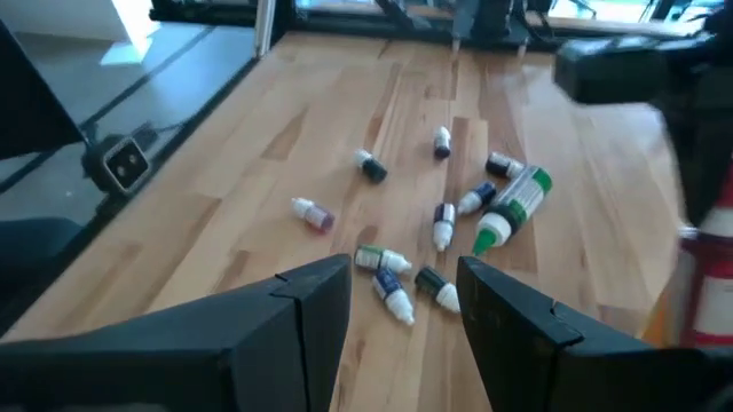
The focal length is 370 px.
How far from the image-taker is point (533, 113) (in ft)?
1.602

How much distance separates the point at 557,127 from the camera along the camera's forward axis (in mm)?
466

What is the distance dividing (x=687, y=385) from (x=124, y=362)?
0.056 metres

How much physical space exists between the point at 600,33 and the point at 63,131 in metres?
1.940

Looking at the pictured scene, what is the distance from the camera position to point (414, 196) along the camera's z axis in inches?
15.07

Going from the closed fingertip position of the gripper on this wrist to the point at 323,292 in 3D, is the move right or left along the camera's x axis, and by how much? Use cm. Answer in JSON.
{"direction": "left", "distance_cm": 2.1}

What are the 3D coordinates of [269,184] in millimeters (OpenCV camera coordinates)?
(-110, -24, 395)

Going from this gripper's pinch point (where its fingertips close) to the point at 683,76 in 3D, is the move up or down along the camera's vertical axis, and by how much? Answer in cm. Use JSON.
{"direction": "up", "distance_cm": 7.7}

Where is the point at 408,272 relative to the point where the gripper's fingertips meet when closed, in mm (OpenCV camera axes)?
(19, 37, 209)

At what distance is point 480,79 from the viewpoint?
0.550m

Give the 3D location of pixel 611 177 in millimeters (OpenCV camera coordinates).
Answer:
(259, -32, 402)

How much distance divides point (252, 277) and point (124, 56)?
263.6 centimetres

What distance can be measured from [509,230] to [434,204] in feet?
0.266

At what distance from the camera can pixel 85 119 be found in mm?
1816

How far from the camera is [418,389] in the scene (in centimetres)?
25.3

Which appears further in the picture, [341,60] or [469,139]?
[341,60]

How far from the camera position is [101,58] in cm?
226.0

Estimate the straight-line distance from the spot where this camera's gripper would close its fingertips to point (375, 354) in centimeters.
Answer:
18.4

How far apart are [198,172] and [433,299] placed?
28.7 centimetres

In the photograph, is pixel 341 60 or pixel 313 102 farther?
pixel 341 60

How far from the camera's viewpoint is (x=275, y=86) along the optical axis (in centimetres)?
53.7

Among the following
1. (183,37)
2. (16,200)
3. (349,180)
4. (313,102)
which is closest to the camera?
(349,180)

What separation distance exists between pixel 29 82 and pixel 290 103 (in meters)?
1.528

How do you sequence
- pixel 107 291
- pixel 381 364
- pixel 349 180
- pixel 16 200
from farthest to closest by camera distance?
1. pixel 16 200
2. pixel 349 180
3. pixel 107 291
4. pixel 381 364

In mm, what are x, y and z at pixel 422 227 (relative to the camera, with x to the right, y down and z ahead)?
(46, 19, 355)

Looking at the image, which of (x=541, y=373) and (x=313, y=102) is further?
(x=313, y=102)

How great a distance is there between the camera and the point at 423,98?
0.513m
